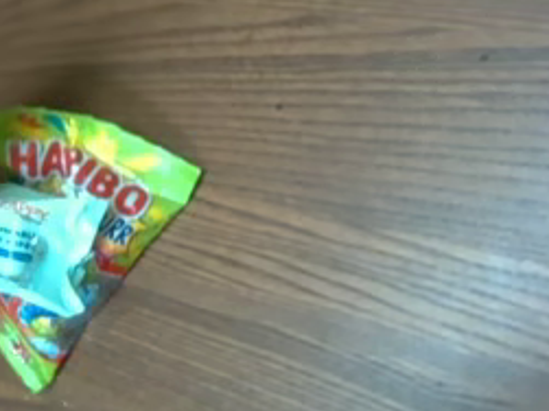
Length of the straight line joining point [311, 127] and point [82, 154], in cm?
14.5 centimetres
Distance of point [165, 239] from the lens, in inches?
18.1 inches
